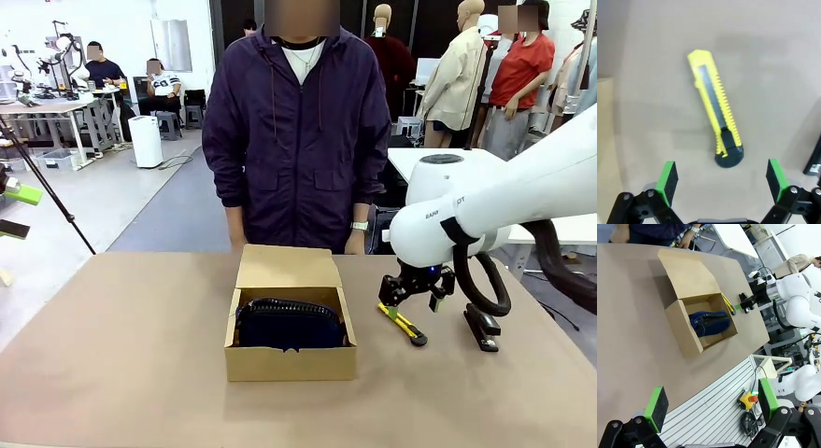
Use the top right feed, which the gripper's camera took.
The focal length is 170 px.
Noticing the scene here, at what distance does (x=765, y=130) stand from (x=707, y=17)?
0.148m

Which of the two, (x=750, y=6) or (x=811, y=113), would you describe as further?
(x=811, y=113)

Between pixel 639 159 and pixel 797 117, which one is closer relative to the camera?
pixel 797 117

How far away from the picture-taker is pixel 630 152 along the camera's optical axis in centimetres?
21.3

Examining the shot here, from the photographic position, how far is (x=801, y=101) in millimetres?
189

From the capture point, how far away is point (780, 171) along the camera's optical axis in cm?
12.3

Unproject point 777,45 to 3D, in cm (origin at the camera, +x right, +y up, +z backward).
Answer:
(7.6, 7.7, -17.1)

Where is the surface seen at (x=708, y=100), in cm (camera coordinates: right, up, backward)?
(-0.1, 1.3, -18.3)

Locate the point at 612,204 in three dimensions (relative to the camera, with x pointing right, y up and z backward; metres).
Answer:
(-0.143, -0.133, -0.191)

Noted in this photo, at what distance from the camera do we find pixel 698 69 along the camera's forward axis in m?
0.177

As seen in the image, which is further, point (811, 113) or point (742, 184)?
point (742, 184)

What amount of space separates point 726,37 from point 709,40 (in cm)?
1.9

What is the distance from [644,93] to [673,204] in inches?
7.00

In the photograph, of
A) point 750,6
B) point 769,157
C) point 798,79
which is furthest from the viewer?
point 769,157

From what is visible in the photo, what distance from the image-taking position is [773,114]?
194mm

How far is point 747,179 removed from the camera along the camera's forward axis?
223mm

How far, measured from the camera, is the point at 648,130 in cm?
20.3

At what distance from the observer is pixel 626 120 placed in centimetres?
20.0

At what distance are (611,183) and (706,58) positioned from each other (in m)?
0.209

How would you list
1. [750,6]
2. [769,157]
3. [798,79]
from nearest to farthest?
[750,6], [798,79], [769,157]

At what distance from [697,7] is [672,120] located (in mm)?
134

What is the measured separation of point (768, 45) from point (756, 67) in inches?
1.21

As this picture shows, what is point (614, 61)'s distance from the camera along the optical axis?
0.179m
